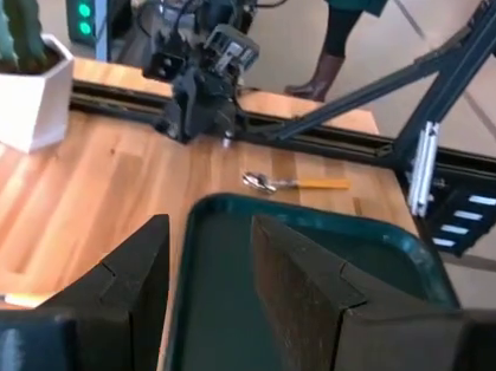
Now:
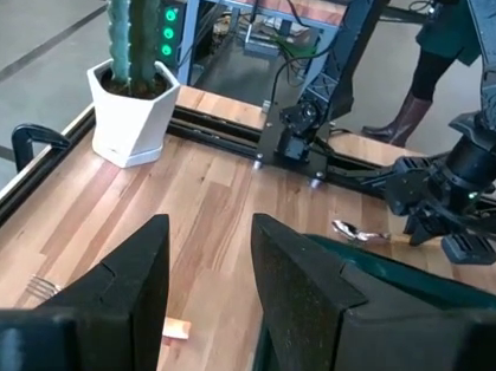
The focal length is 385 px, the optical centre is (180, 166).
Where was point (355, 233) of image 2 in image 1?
[264, 184]
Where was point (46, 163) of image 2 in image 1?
out of view
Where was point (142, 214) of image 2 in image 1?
[51, 197]
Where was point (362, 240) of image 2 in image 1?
[272, 190]
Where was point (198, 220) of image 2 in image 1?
[109, 194]
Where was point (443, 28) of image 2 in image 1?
out of view
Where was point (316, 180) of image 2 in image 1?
[227, 139]
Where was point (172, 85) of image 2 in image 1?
[65, 58]
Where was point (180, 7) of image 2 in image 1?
out of view
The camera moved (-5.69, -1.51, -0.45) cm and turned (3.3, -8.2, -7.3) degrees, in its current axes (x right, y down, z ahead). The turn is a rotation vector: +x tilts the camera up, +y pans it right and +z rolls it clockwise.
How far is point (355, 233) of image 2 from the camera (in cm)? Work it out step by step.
Same point in image 1: (264, 184)
Lens distortion: small
Corrected for the turn = (264, 184) rotated by (-3.3, 8.2, 7.3) degrees = (320, 222)
Disparity in x = 320 - 355 = -35 px
Pixels from centre = 320 - 180 = 140 px
Depth = (focal length · move right - pixels from centre · move ahead) / disparity = (385 · (-5.69) - 140 · (-0.45)) / (-35) = (-2190.65 - (-63)) / (-35) = -2127.65 / (-35) = 60.8 cm
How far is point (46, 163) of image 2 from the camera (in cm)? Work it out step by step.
Same point in image 1: out of view, so can't triangulate
Depth ≈ 62.2 cm
